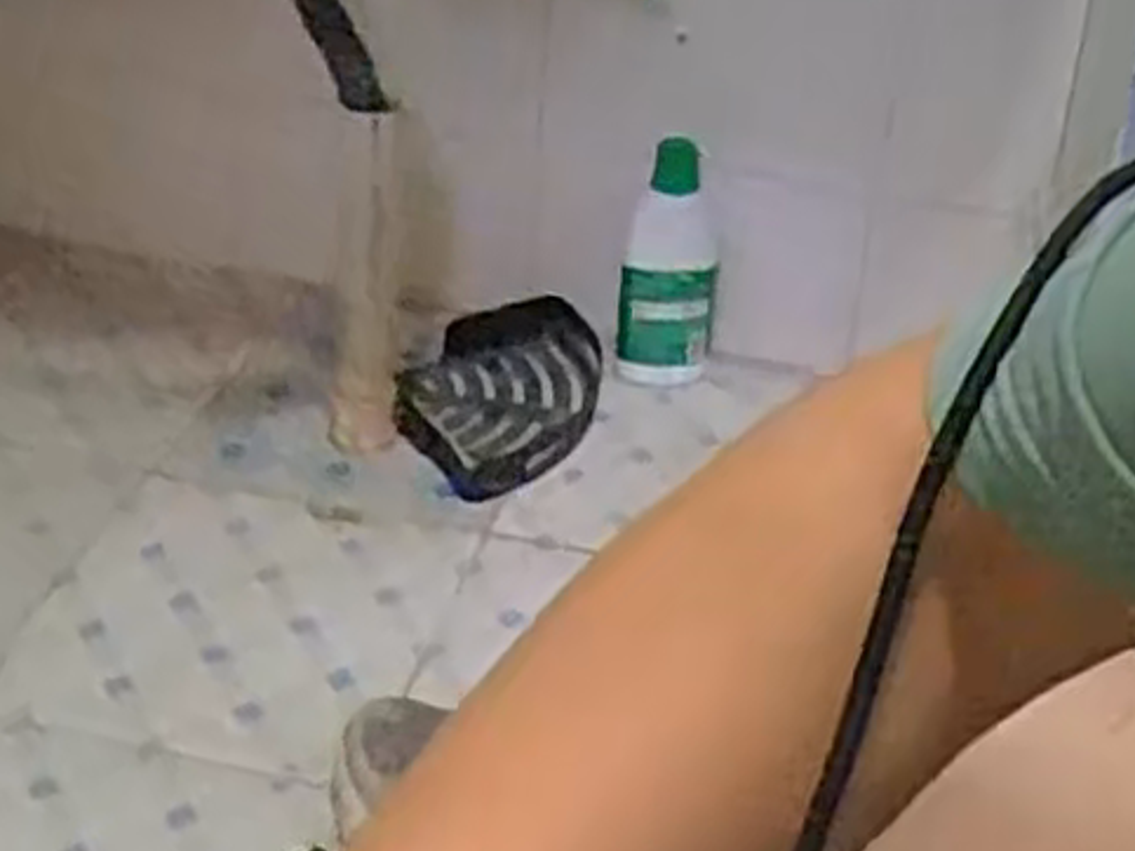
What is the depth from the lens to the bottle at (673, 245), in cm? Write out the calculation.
Opposite edges: (688, 137), (658, 385)
True span across the line of sight: about 22.5 cm
Span in the image = sqrt((688 - 658)^2 + (385 - 137)^2) = 250 px
Focal length: about 1630 px
Depth = focal length * true span / span in the image = 1630 * 22.5 / 250 = 146.7 cm
